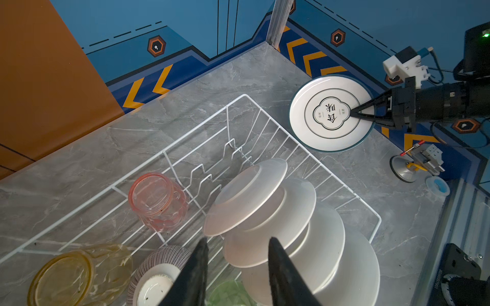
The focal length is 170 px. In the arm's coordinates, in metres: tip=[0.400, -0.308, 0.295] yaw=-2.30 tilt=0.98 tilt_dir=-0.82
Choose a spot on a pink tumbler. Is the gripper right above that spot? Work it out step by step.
Pink tumbler: at (157, 196)
Going straight down, the gripper lands at: (218, 252)
Error right in the picture ≈ -0.098 m
Error up in the picture ≈ 0.068 m
Picture right, in the arm's axes = (cos(yaw), sin(yaw)) = (cos(-2.30), sin(-2.30)) = (-0.666, -0.746)
Picture up, in the arm's axes = (-sin(yaw), cos(yaw)) = (0.746, -0.666)
Move = error right × picture right + error up × picture up = -0.098 × (-0.666, -0.746) + 0.068 × (0.746, -0.666) = (0.116, 0.028) m
Target = tip + move = (0.400, -0.308) + (0.116, 0.028) = (0.516, -0.280) m
Distance to move = √(0.116² + 0.028²) = 0.119 m
Lined up (within 0.02 m)? 0.119 ≥ 0.02, so no
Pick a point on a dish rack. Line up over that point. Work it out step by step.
Dish rack: at (203, 160)
Going straight down, the gripper lands at: (218, 252)
Error right in the picture ≈ -0.046 m
Error up in the picture ≈ 0.182 m
Picture right, in the arm's axes = (cos(yaw), sin(yaw)) = (cos(-2.30), sin(-2.30)) = (-0.666, -0.746)
Picture up, in the arm's axes = (-sin(yaw), cos(yaw)) = (0.746, -0.666)
Move = error right × picture right + error up × picture up = -0.046 × (-0.666, -0.746) + 0.182 × (0.746, -0.666) = (0.166, -0.087) m
Target = tip + move = (0.400, -0.308) + (0.166, -0.087) = (0.566, -0.395) m
Distance to move = √(0.166² + (-0.087)²) = 0.187 m
Lined up already (within 0.02 m)? 0.187 ≥ 0.02, so no
